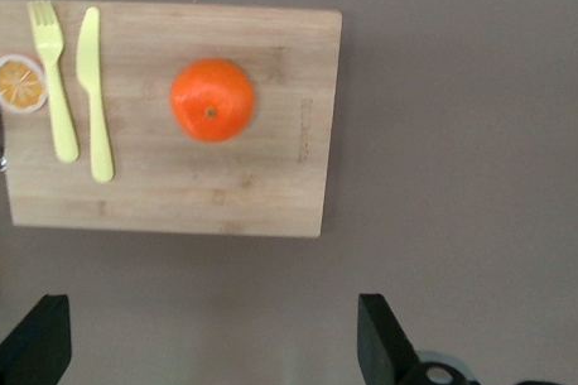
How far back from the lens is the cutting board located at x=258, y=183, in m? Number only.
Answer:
0.505
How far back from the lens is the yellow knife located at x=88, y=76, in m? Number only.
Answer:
0.464
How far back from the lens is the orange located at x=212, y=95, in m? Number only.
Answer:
0.417
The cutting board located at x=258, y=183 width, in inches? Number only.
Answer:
11.4
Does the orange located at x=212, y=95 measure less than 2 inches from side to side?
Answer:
No
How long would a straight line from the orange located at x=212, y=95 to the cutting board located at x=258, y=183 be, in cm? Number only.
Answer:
13.0
